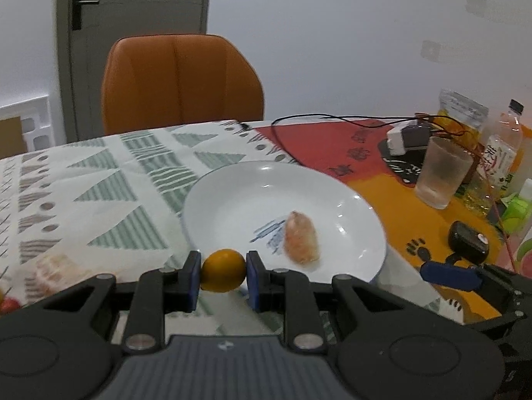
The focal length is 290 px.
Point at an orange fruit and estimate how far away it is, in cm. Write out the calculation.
Position in the image: (222, 274)
Edges: (223, 249), (223, 292)
Apparent size = 292 - 249 = 43 px
Actual size ~ 2.0 cm
Distance from the camera = focal length * actual size / apparent size = 290 * 2.0 / 43 = 13.5 cm
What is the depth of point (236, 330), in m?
0.203
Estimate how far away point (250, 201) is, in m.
0.328
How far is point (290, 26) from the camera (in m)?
1.003
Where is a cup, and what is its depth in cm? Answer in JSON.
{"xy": [447, 164], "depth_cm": 33.7}
